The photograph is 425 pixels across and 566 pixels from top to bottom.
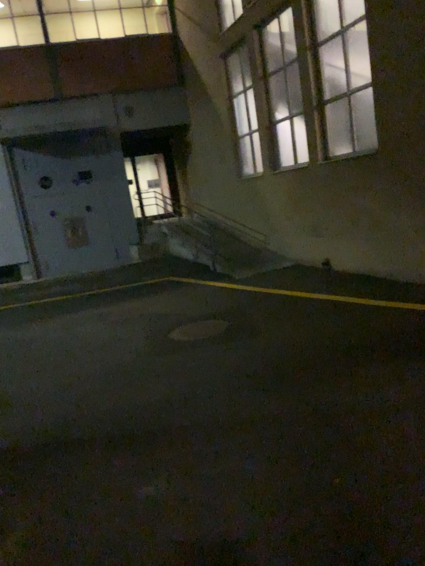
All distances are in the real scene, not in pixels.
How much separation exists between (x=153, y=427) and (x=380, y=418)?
1552 mm

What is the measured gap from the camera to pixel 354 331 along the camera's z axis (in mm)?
4656

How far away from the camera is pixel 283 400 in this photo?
11.3ft

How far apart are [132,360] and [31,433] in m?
1.55

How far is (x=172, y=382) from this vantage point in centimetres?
416

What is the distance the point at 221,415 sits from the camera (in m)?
3.36

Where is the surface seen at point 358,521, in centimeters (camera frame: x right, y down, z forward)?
(66, 109, 210)

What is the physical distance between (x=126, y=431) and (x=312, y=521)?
1628 mm

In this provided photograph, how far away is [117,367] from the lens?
4848mm

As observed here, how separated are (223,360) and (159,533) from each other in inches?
91.5

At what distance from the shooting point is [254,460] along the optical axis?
8.92 feet

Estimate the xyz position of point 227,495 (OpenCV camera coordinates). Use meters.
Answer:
(0.09, 1.13, 2.44)

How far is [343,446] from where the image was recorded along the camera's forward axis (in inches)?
107

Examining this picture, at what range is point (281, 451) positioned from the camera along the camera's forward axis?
277cm

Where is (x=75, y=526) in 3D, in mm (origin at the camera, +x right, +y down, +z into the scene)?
(-694, 1272, 2396)

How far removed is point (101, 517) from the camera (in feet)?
7.97
